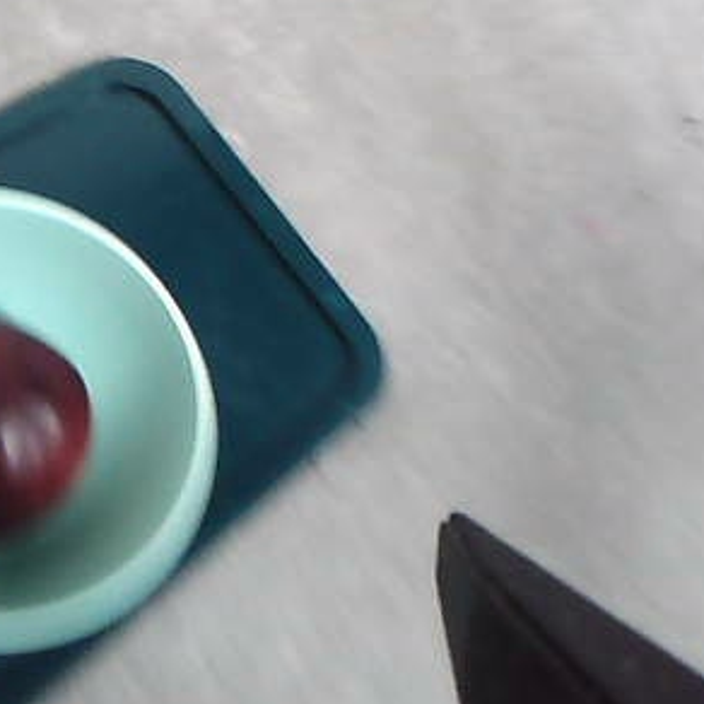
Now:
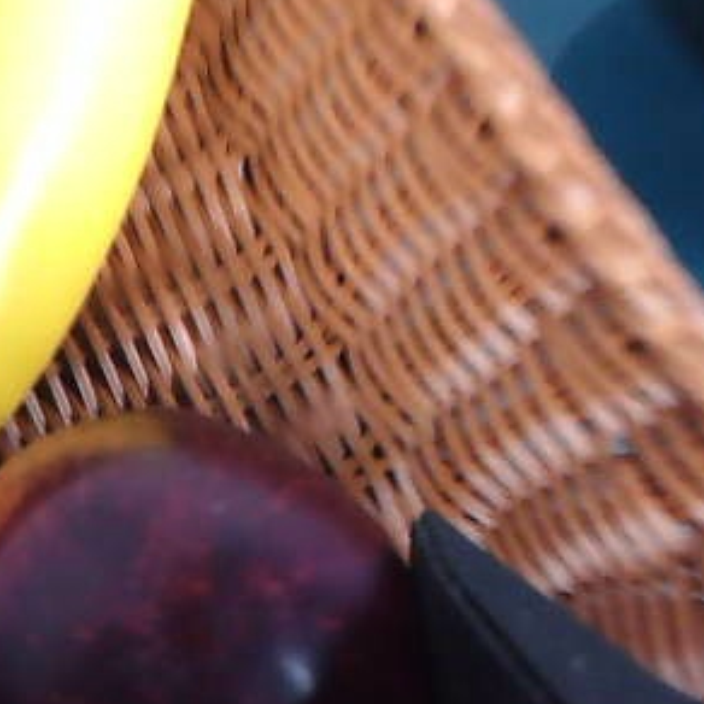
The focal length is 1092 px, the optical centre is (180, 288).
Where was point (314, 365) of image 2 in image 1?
out of view
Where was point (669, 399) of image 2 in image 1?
out of view
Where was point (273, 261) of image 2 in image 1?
out of view
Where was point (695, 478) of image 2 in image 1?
out of view
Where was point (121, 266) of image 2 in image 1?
out of view
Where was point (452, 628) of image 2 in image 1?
on the gripper
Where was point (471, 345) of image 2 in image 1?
out of view
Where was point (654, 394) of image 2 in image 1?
out of view
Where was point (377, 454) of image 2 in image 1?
out of view
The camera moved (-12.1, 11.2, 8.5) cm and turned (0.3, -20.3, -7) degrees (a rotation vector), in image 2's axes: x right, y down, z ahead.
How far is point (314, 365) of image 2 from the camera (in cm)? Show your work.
Same point in image 1: out of view, so can't triangulate
Estimated depth ~ 21.0 cm
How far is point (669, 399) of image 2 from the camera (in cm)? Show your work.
Same point in image 1: out of view, so can't triangulate
Estimated depth ~ 15.9 cm
